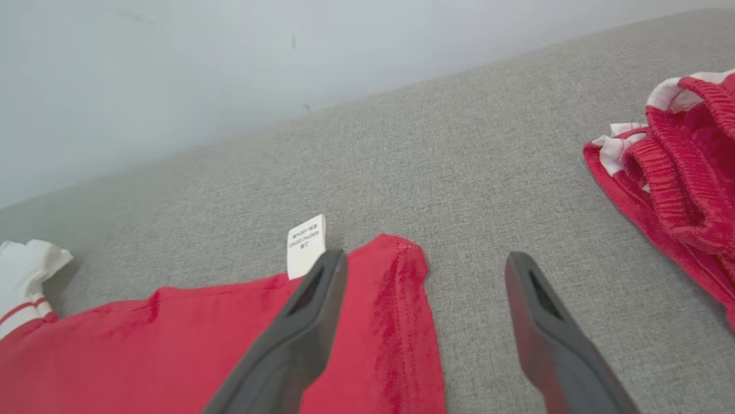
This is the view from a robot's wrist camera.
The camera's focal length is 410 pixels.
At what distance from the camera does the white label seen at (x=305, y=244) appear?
The camera is 23.9 centimetres from the white label seen at (x=305, y=244).

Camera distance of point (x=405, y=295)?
Point (x=405, y=295) sits about 20.4 centimetres away.

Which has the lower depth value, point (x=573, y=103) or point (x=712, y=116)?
Point (x=712, y=116) is the nearer one.

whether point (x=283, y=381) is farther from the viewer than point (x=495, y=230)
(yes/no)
no

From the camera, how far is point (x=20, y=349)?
The depth is 27.2 centimetres.

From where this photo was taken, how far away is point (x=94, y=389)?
It's 24.2 centimetres away.

